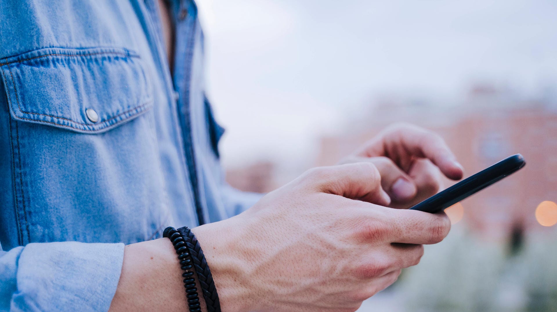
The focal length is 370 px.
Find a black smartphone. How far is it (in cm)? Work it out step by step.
Pixel: (471, 185)
Endpoints: (414, 209), (523, 158)
Apparent size = √((523 - 414)² + (209 - 158)²) = 120 px
True size ≈ 7.5 cm
Depth = focal length · true size / apparent size = 370 · 7.5 / 120 = 23.1 cm
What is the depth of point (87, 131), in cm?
23.0
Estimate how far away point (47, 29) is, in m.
0.23
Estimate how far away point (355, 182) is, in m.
0.24
